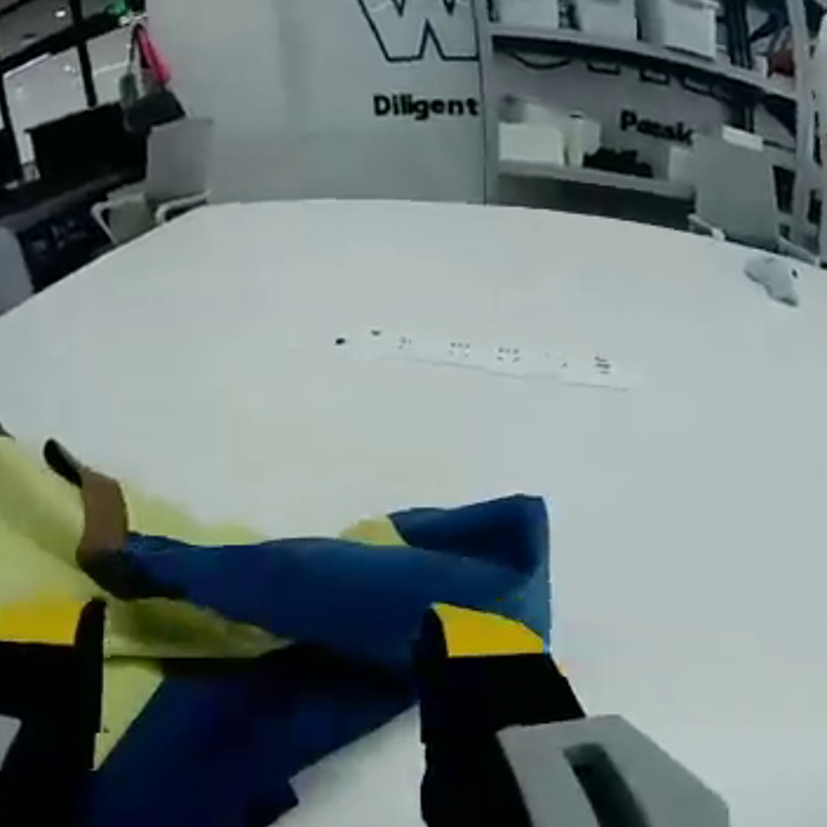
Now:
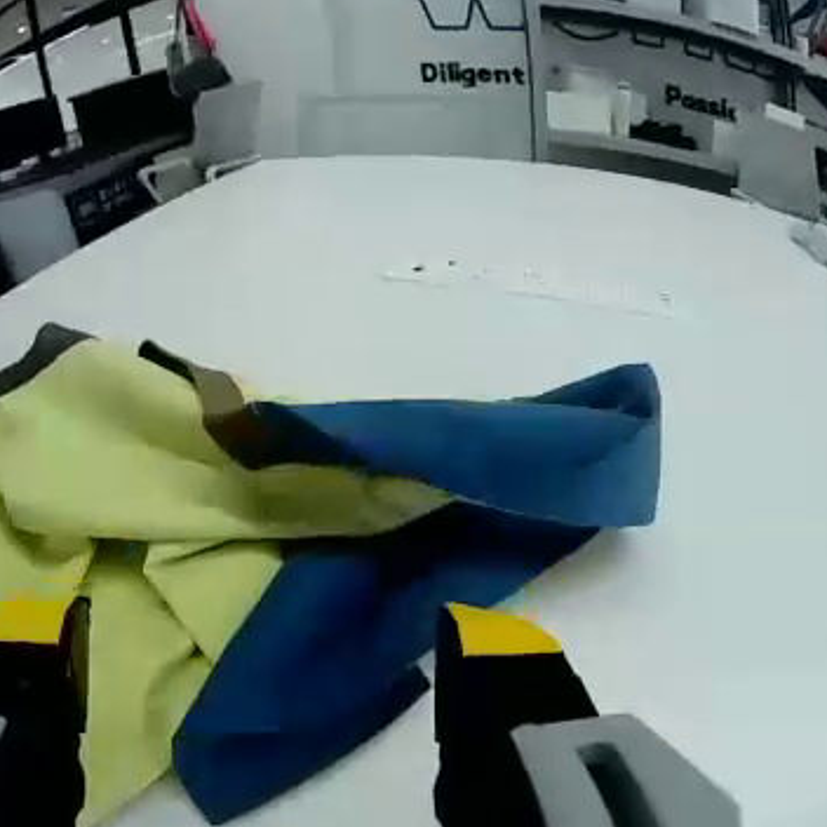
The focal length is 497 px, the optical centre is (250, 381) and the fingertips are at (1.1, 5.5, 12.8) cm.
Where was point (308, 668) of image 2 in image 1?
[187, 775]
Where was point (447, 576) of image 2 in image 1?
[314, 704]
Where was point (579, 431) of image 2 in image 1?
[450, 582]
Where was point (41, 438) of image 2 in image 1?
out of view
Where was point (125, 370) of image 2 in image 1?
[28, 473]
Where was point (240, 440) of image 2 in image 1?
[110, 577]
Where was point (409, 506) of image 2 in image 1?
[276, 638]
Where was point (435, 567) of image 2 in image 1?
[298, 696]
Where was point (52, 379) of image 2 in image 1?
out of view
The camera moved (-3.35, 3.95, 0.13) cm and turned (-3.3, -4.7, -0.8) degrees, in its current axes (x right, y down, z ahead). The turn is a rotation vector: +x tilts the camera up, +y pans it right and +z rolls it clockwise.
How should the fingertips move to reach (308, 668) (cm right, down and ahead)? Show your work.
Match in image 1: (187, 775)
Lens distortion: too large to triangulate
Estimated depth ≈ 13.2 cm
Right of the camera ≈ 1.7 cm
Down from the camera ≈ 8.7 cm
Offset = (right, down, depth) - fingertips = (1.7, 8.7, 13.2) - (1.1, 5.5, 12.8) = (0.6, 3.2, 0.4) cm
Between the fingers? no
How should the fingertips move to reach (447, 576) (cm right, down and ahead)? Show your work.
Match in image 1: (314, 704)
Lens distortion: too large to triangulate
Estimated depth ≈ 15.2 cm
Right of the camera ≈ 6.8 cm
Down from the camera ≈ 6.7 cm
Offset = (right, down, depth) - fingertips = (6.8, 6.7, 15.2) - (1.1, 5.5, 12.8) = (5.7, 1.2, 2.4) cm
Between the fingers? no
